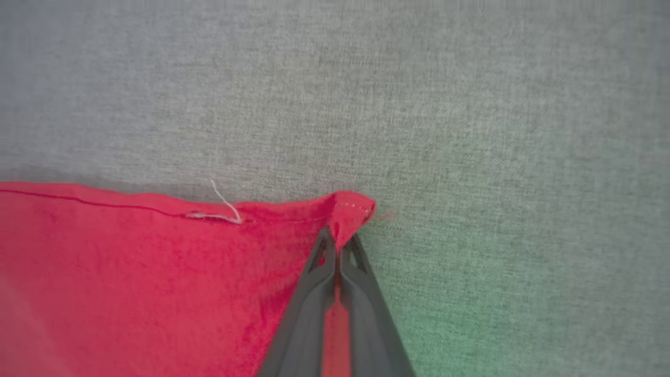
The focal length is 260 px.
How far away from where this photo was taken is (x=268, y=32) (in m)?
0.11

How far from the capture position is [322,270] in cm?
7.5

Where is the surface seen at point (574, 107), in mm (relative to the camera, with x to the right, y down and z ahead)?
(92, -31, 95)

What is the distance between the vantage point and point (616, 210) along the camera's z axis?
3.57 inches

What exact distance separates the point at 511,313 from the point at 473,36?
108 mm

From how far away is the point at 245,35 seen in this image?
11.4 cm

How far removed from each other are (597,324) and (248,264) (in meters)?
0.13

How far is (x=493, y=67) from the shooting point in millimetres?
100

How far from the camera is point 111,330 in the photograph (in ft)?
0.34

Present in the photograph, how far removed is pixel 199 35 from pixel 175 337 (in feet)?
0.43

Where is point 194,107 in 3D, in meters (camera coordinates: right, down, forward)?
(-0.062, -0.036, 0.114)

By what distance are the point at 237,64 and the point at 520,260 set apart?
14.0 centimetres

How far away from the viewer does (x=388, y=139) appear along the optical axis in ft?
0.33

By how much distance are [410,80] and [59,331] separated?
0.19 metres

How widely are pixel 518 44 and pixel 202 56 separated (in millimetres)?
135

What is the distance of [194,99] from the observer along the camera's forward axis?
0.11 meters

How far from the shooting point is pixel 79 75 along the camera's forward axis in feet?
0.41

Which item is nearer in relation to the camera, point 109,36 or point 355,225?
point 355,225

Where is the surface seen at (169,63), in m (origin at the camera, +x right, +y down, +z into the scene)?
(-0.077, -0.059, 0.118)
